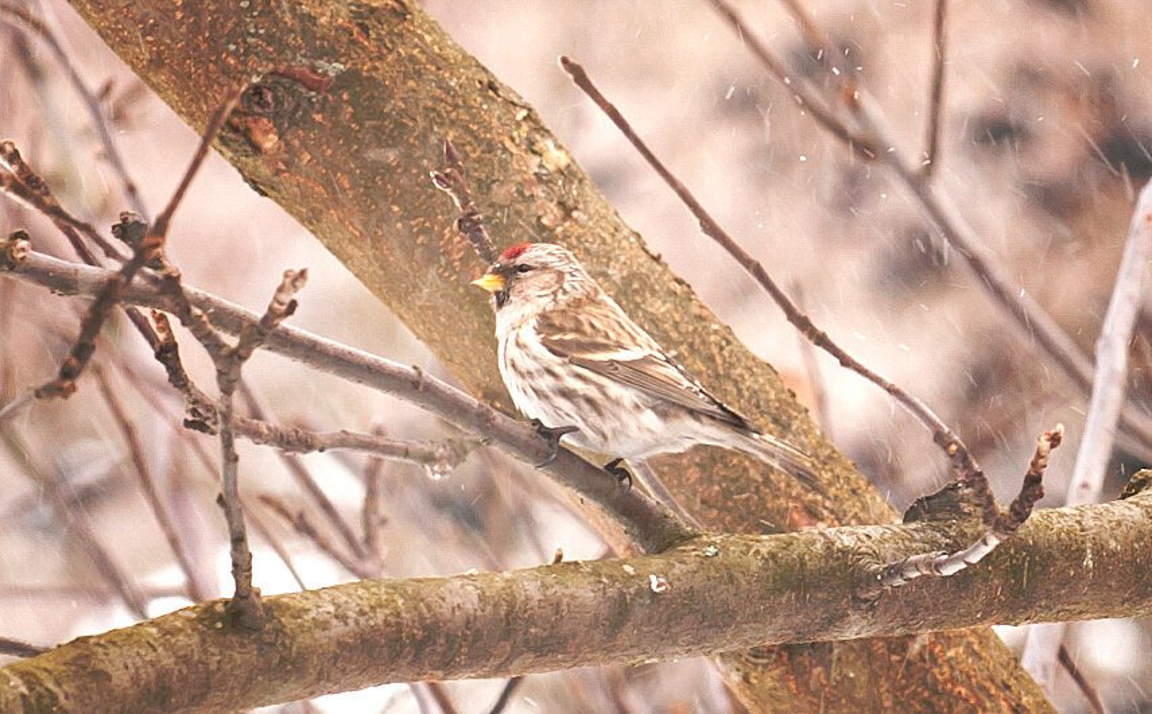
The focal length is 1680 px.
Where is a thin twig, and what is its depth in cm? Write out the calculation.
Pixel: (779, 295)
Edge pixels: (561, 61), (993, 505)
Size in pixels = sqrt((993 - 561)^2 + (505 - 61)^2) = 619 px
Physical size ≈ 17.5 cm
Depth = focal length * physical size / size in pixels = 1680 * 17.5 / 619 = 47.5 cm
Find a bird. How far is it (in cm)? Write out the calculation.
Pixel: (604, 369)
Edge pixels: (474, 280), (817, 488)
Size in pixels = sqrt((817 - 474)^2 + (488 - 280)^2) = 401 px
Physical size ≈ 13.2 cm
Depth = focal length * physical size / size in pixels = 1680 * 13.2 / 401 = 55.3 cm
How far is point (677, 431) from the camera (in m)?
0.531
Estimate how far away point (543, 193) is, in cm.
53.8
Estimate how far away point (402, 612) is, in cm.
40.4
